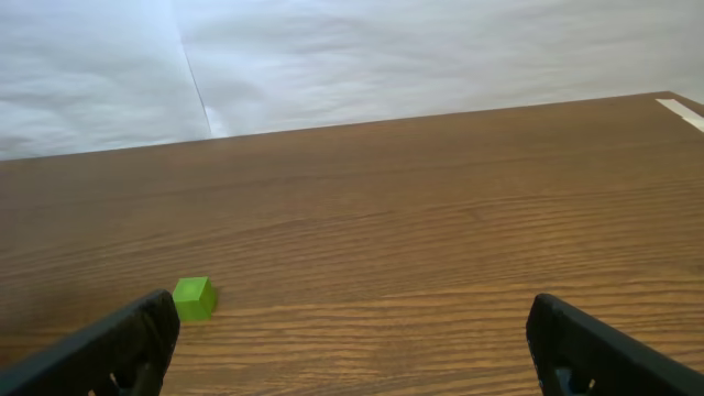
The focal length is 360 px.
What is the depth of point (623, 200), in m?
0.386
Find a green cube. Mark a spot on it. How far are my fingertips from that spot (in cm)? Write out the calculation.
Where the fingertips would meet: at (354, 308), depth ≈ 9.8 cm
Green cube: at (194, 292), depth ≈ 30.0 cm
Ahead = object depth - fingertip depth = 30.0 - 9.8 = 20.2 cm
Right of the fingertips ≈ -13.3 cm
Down from the fingertips ≈ 4.7 cm
Straight-line distance = sqrt(ahead^2 + right^2 + down^2) = sqrt(20.2^2 + (-13.3)^2 + 4.7^2) = 24.6 cm
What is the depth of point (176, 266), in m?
0.368
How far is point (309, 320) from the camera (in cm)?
29.9
